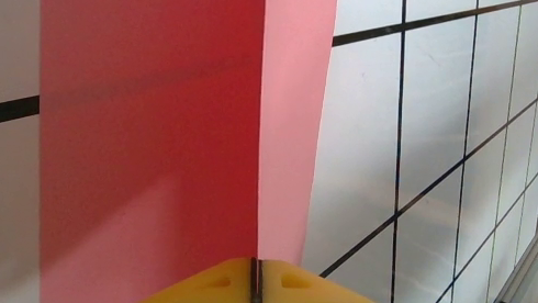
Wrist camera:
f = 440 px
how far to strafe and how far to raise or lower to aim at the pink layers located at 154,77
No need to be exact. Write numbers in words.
left: three centimetres, up: three centimetres

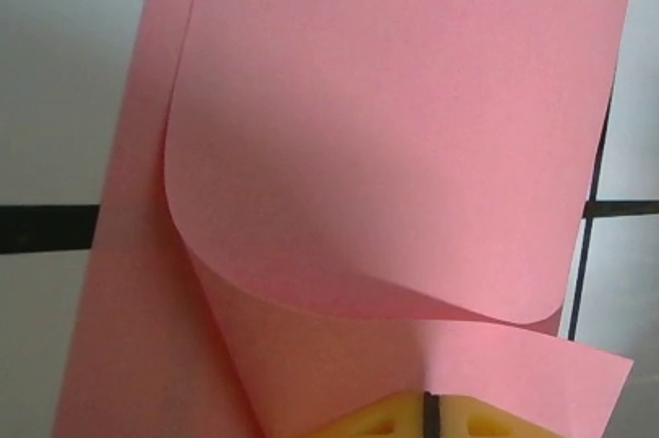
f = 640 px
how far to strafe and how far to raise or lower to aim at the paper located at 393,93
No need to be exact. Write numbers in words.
left: one centimetre, up: five centimetres

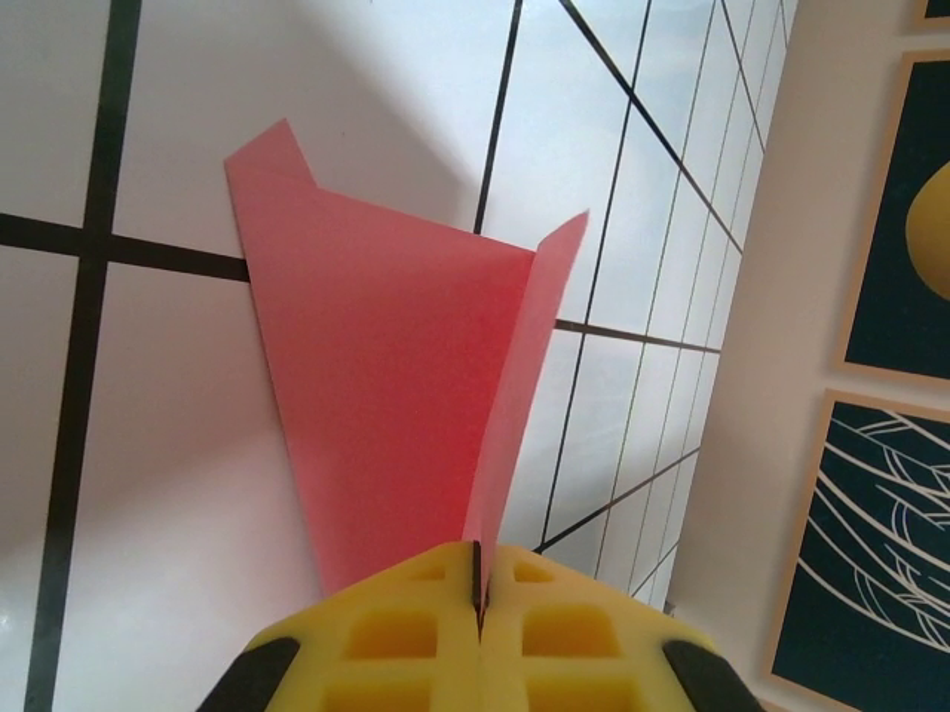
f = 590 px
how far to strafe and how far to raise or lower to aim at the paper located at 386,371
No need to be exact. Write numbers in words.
left: two centimetres, up: one centimetre

